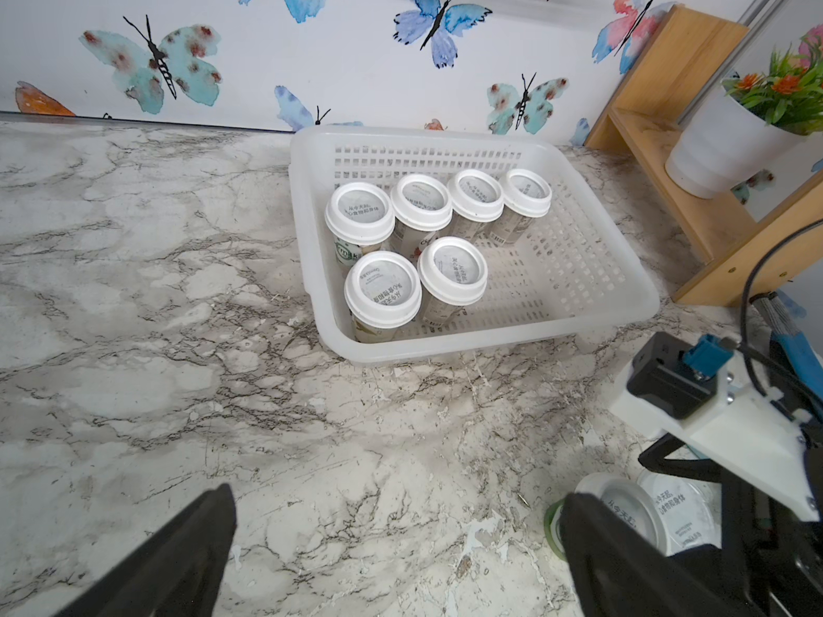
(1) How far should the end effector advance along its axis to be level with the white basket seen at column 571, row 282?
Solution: 12.6 in forward.
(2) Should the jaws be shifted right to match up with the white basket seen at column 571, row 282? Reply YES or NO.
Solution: YES
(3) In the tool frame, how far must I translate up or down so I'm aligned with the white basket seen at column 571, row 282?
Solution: 2.8 in down.
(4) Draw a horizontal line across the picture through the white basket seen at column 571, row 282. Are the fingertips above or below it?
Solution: Below.
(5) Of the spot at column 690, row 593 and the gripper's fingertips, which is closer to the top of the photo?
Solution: The gripper's fingertips.
